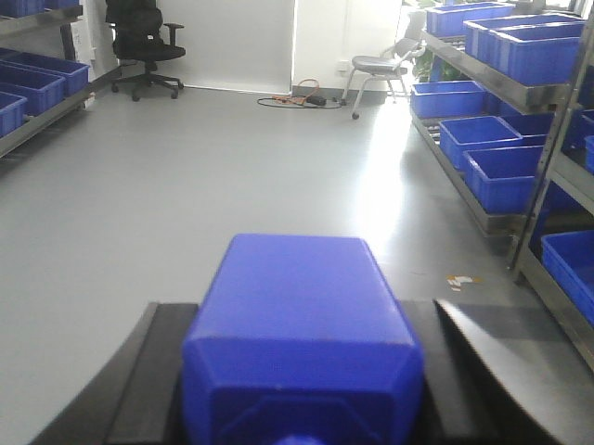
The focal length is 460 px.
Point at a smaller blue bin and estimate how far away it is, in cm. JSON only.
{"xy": [485, 132], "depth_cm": 253.4}
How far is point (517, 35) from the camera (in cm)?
198.4
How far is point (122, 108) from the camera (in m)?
3.586
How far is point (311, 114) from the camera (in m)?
3.675
